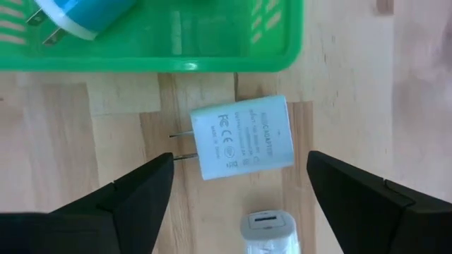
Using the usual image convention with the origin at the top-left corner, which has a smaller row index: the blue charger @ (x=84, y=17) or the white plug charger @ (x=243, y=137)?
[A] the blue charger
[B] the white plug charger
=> A
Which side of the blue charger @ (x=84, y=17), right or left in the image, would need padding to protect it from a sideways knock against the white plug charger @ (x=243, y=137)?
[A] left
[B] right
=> B
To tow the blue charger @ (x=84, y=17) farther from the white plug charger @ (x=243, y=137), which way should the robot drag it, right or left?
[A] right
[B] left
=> B
